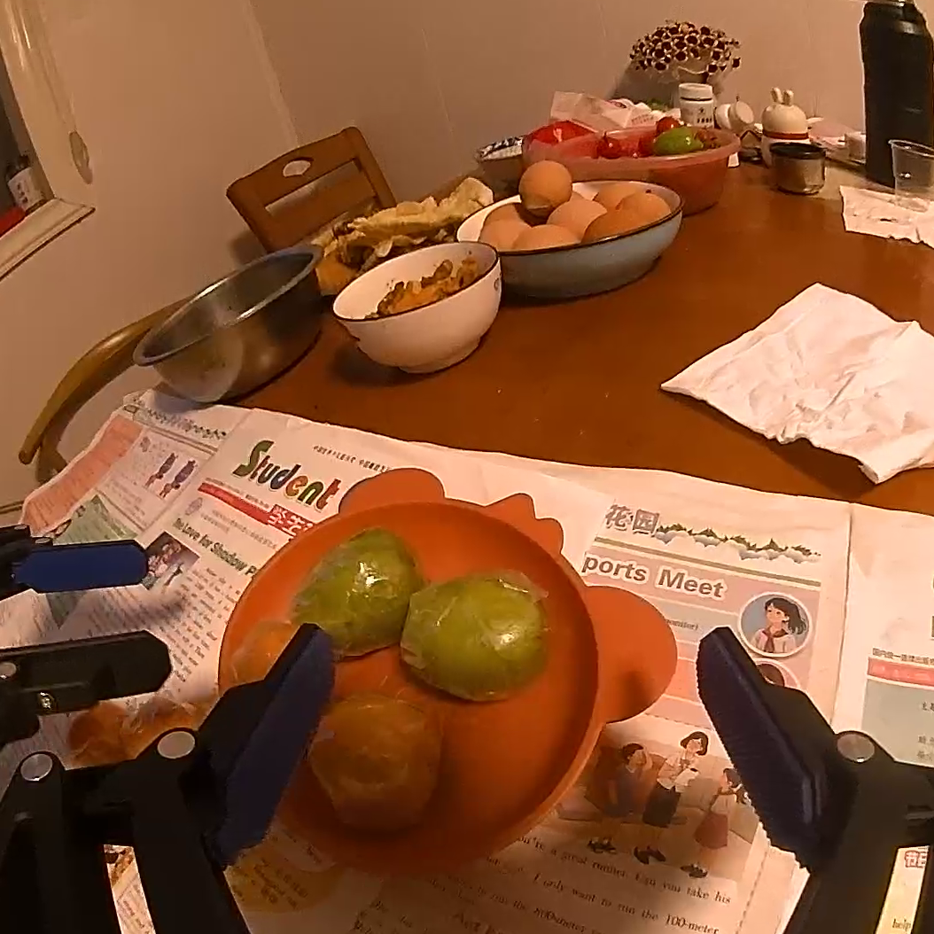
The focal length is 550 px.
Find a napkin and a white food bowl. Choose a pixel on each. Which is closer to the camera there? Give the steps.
Napkin: pixel (848, 378), depth ≈ 25.0 cm
White food bowl: pixel (430, 338), depth ≈ 31.4 cm
Depths: 25.0 < 31.4
Closer: napkin
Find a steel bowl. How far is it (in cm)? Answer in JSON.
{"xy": [247, 326], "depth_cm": 35.0}
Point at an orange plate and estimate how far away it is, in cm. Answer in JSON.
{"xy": [513, 754], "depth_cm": 16.1}
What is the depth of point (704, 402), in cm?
26.8
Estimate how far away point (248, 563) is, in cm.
25.9
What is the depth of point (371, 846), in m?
0.132
